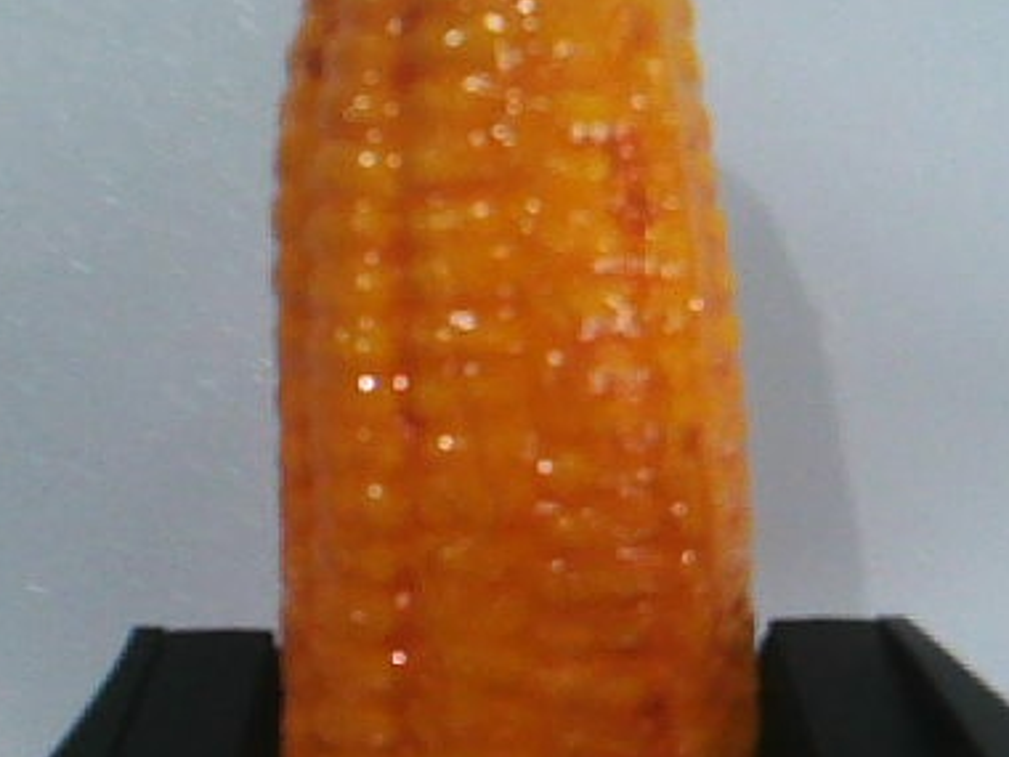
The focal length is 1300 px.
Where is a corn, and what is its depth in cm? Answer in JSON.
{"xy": [524, 707], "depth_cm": 8.9}
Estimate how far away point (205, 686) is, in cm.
9.9
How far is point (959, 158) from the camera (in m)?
0.15
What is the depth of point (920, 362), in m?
0.15
